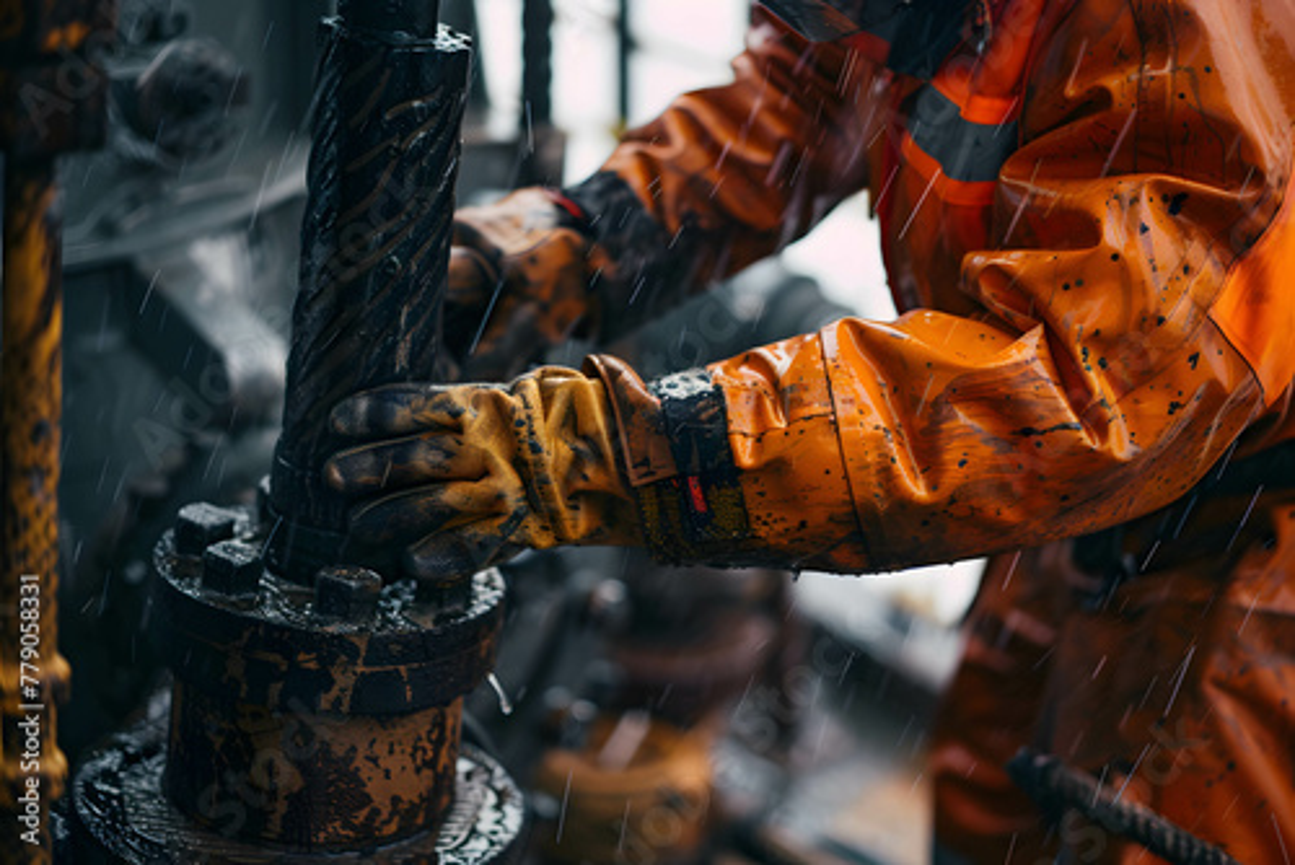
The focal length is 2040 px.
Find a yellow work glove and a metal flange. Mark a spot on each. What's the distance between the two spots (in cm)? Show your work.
Yellow work glove: at (483, 470), depth ≈ 129.0 cm
Metal flange: at (309, 690), depth ≈ 123.4 cm
Offset across the image ≈ 16.6 cm
Depth offset = 129.0 - 123.4 = 5.6 cm
Total distance = √(offset across the image² + depth offset²) = √(16.6² + 5.6²) = 17.5 cm
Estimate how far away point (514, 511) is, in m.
1.287
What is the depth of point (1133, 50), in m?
1.338
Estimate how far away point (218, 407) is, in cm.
183.5
